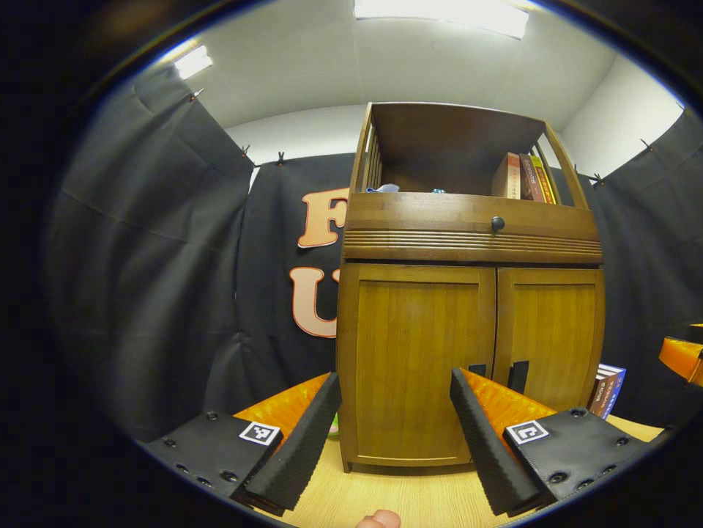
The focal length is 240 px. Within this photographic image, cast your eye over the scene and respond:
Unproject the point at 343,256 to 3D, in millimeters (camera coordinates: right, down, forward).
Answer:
(-14, -16, 424)

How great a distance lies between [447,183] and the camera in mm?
828

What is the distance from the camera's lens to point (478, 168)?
0.77 meters

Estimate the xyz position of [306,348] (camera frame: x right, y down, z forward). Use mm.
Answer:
(-202, 401, 924)

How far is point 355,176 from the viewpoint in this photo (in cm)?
48.6

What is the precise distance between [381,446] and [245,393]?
70.9cm

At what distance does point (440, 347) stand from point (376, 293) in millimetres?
155

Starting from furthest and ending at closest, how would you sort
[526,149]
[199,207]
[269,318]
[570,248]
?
[269,318]
[199,207]
[526,149]
[570,248]

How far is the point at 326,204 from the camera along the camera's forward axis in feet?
3.32

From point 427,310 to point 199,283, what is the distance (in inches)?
31.05

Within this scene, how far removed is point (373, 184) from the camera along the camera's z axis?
2.261 ft

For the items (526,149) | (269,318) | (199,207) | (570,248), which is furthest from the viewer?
(269,318)

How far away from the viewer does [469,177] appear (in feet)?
2.66

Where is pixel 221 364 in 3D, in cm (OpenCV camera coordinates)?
(-53.5, 43.2, 74.5)

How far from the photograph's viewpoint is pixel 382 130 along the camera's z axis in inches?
27.46

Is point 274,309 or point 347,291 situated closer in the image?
point 347,291

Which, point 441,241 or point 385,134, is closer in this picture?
point 441,241

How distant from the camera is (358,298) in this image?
401 millimetres

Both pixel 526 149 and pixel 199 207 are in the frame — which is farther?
pixel 199 207

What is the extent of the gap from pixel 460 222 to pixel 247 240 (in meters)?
0.90

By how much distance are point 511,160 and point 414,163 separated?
1.284ft

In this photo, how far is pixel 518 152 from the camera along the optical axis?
623mm

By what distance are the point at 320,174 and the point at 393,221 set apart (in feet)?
2.72
